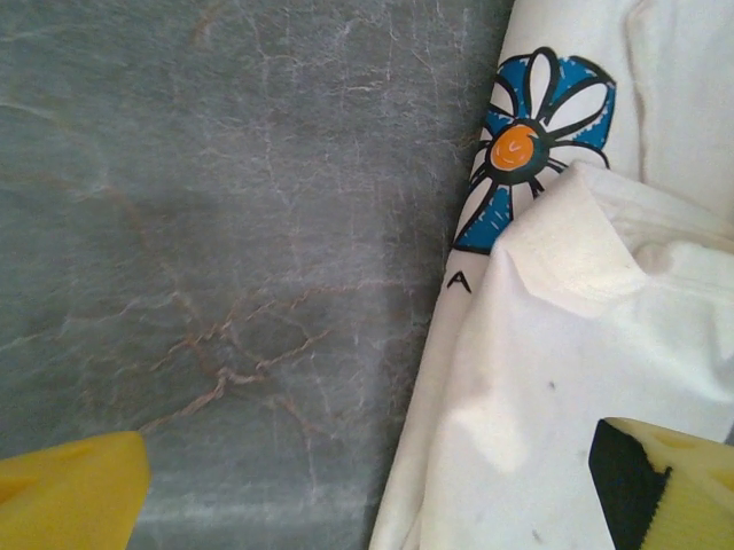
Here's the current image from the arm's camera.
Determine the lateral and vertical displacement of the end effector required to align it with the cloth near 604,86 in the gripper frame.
8 centimeters right, 6 centimeters up
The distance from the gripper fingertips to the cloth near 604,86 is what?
15 centimeters
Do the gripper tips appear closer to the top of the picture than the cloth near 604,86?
no
